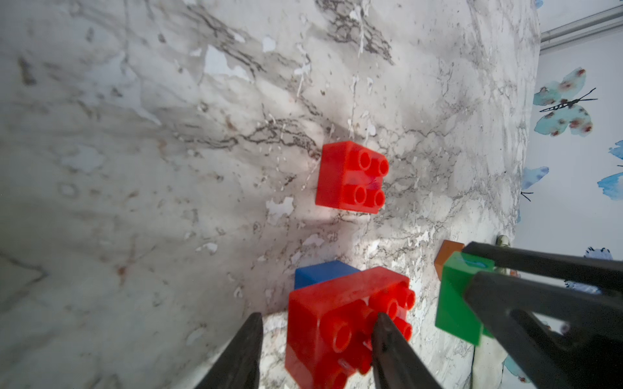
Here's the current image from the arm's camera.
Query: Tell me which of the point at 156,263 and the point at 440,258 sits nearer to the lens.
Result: the point at 156,263
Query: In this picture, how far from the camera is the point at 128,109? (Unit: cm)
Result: 6.6 cm
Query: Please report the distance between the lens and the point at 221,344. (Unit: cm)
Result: 9.0 cm
